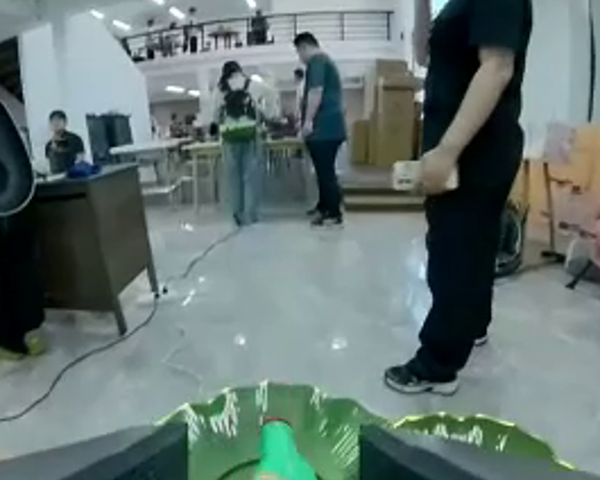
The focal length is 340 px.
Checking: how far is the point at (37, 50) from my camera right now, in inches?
Roughly 138.5 inches
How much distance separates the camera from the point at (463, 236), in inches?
Roughly 36.9 inches
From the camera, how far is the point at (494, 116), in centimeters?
Roughly 84.2 centimeters
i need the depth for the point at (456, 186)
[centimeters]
Roughly 87.9 centimeters
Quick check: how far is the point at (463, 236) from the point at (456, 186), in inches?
Roughly 5.9 inches
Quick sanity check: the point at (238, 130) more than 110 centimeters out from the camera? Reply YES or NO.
YES
